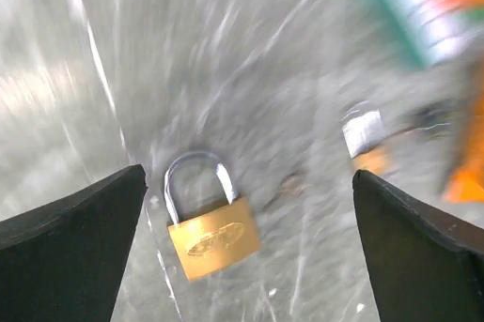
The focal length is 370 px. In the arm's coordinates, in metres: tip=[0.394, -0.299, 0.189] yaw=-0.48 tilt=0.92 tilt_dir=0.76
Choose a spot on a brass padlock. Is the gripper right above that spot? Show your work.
Brass padlock: pixel (212, 240)
Where the gripper would land: (178, 148)
Gap right in the picture ≈ 0.025 m
Gap up in the picture ≈ -0.075 m
Picture right, in the arm's axes = (cos(yaw), sin(yaw)) = (cos(-0.48), sin(-0.48)) = (0.887, -0.462)
Picture up, in the arm's axes = (-sin(yaw), cos(yaw)) = (0.462, 0.887)
Move = gap right × picture right + gap up × picture up = 0.025 × (0.887, -0.462) + (-0.075) × (0.462, 0.887) = (-0.012, -0.078) m
Goal = tip + move = (0.394, -0.299) + (-0.012, -0.078) = (0.382, -0.377) m
Distance to move = √((-0.012)² + (-0.078)²) = 0.079 m
Lined up (within 0.02 m)? 0.079 ≥ 0.02, so no
